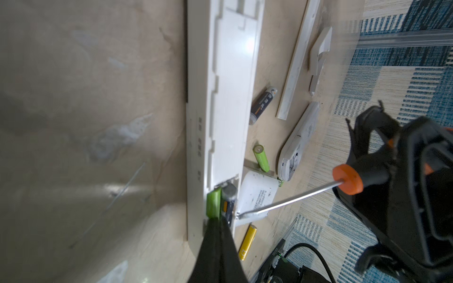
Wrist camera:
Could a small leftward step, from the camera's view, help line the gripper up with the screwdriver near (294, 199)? no
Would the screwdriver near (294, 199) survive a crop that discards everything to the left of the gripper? yes
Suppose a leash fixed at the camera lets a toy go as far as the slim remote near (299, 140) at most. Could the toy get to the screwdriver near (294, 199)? yes
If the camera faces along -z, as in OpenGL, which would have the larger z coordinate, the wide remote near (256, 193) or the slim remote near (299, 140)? the wide remote
